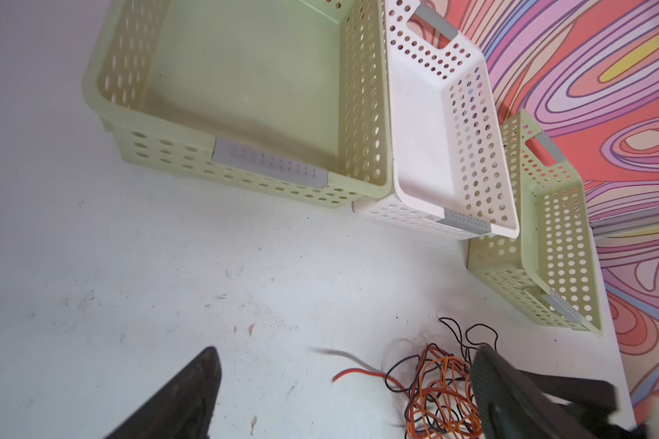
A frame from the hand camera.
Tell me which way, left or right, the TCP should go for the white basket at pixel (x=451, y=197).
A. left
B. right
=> B
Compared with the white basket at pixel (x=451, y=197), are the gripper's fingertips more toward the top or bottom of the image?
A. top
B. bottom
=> B
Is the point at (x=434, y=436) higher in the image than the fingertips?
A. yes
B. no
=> B
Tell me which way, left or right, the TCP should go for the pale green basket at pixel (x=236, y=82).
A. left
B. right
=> A
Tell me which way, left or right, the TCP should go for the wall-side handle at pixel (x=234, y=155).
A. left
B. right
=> A
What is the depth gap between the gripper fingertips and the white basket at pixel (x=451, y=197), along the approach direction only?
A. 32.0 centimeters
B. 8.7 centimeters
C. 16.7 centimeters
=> A
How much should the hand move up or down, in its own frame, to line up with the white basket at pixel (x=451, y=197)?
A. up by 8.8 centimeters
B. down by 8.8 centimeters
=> B
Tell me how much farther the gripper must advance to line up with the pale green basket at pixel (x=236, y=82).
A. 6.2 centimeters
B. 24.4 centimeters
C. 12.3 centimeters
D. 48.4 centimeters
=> B
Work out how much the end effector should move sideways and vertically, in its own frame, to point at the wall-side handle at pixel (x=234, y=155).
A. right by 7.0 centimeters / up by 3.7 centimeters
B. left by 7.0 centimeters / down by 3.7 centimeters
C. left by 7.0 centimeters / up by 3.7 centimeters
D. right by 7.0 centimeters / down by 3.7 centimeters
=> C
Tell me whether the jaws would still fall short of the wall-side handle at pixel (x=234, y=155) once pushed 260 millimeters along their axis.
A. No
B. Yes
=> A
